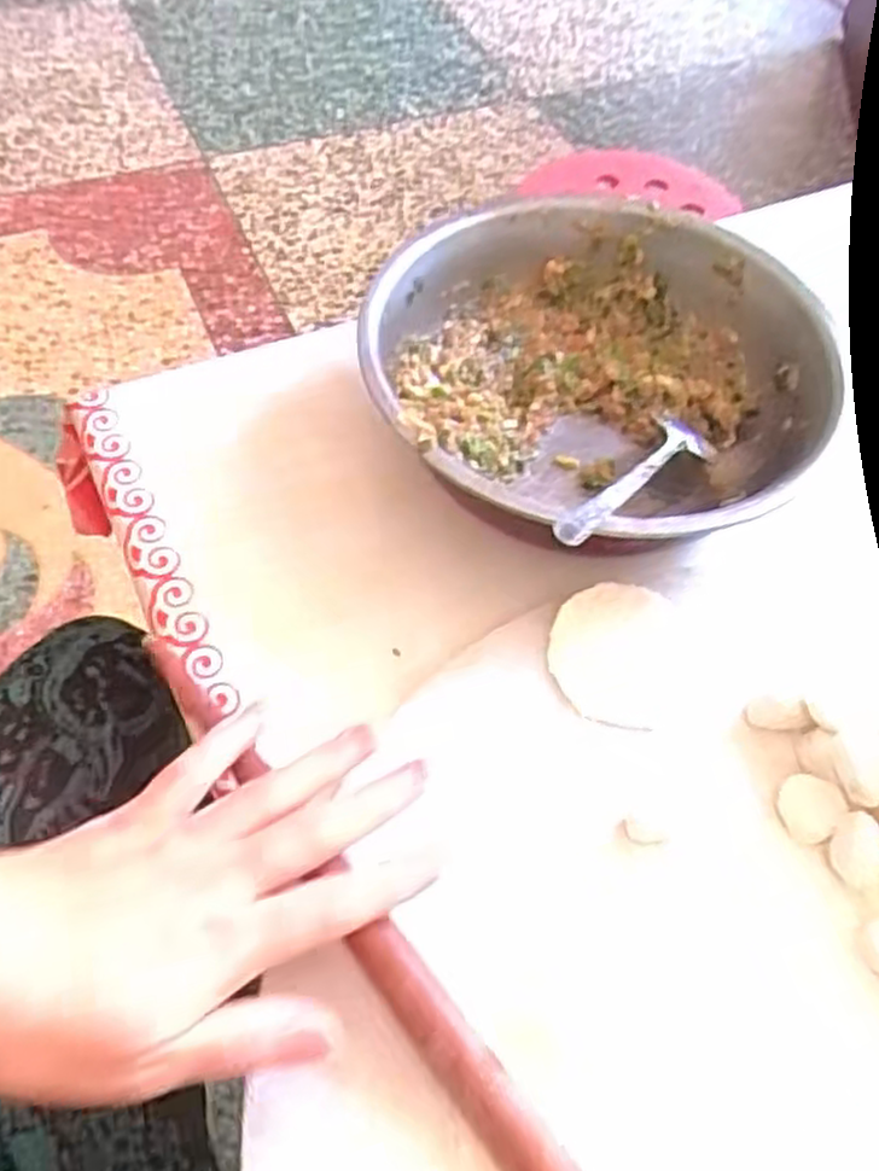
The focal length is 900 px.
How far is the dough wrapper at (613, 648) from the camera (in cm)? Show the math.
Edges: (613, 582), (613, 727)
Real size ≈ 6.7 cm
Size in the image = 727 − 582 = 145 px
Depth = focal length × real size ÷ size in the image = 900 × 6.7 ÷ 145 = 41.6 cm
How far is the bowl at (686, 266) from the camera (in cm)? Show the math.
Edges: (359, 370), (842, 370)
Real size ≈ 26.0 cm
Size in the image = 842 − 359 = 483 px
Depth = focal length × real size ÷ size in the image = 900 × 26.0 ÷ 483 = 48.4 cm
